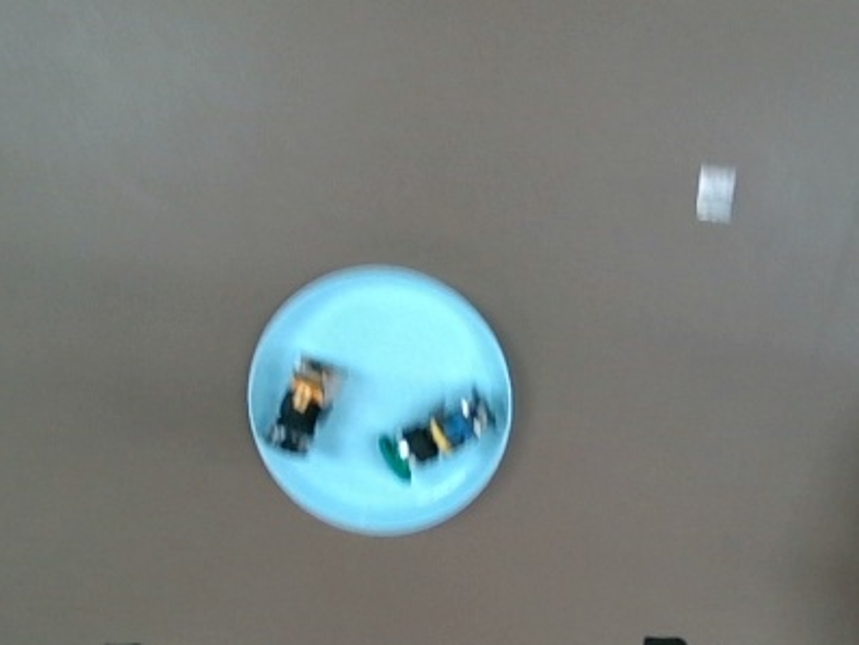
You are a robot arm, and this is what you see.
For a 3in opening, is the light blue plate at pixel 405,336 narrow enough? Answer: No
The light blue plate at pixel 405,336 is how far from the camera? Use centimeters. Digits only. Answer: 59
